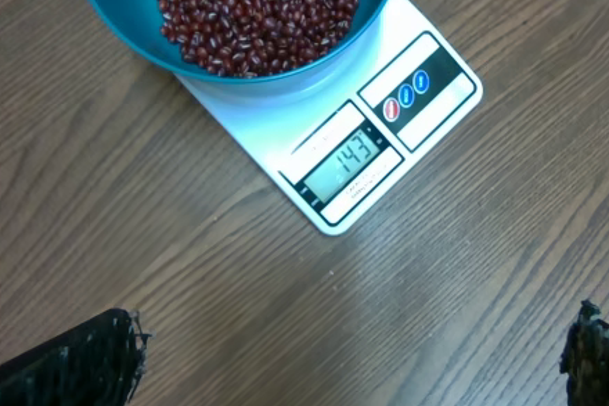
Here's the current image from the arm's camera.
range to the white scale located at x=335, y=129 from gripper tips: 8.4 inches.
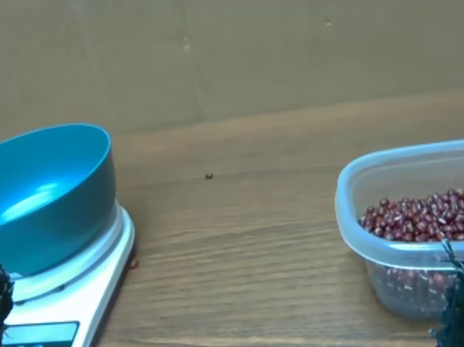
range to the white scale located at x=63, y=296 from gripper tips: 11.8 inches.
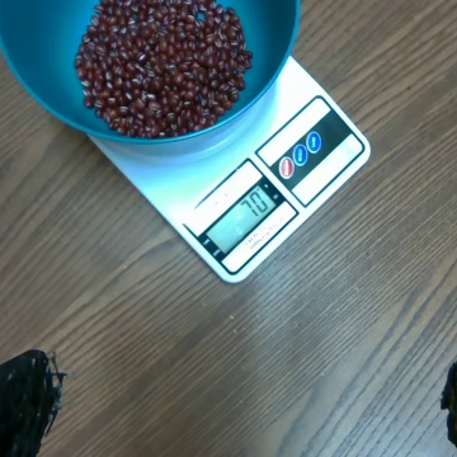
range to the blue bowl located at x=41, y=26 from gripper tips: 10.1 inches.
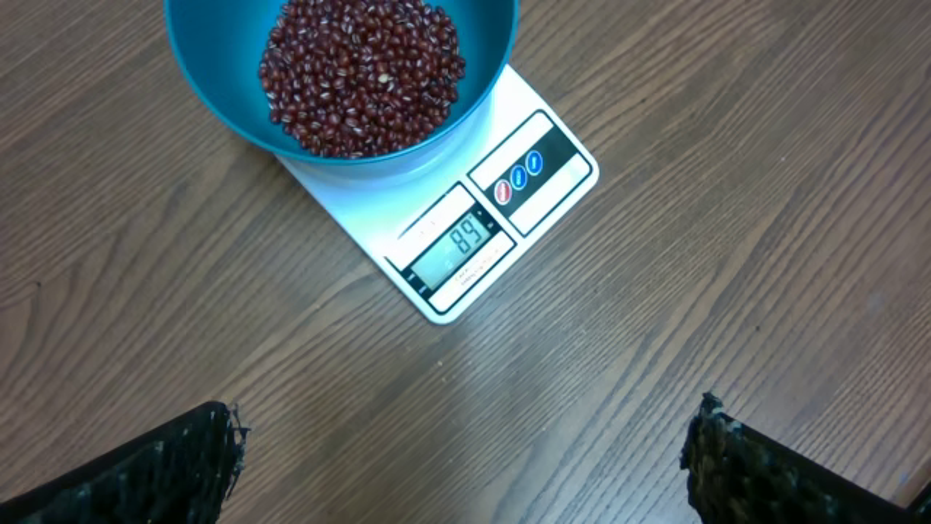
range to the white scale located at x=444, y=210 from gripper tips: 8.4 inches.
